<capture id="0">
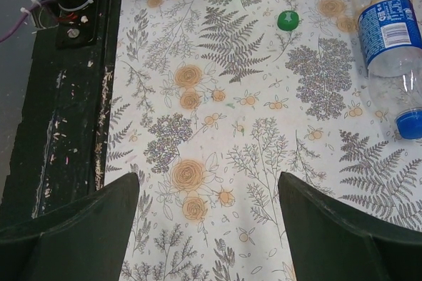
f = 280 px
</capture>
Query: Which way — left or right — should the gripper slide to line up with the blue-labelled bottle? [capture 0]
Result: right
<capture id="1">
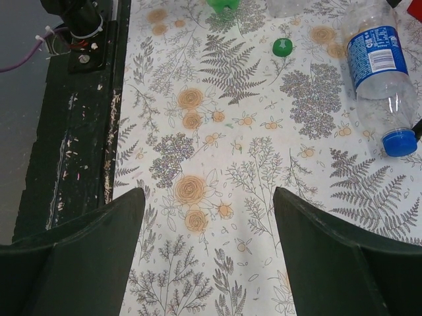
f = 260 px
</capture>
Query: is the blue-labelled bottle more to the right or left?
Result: right
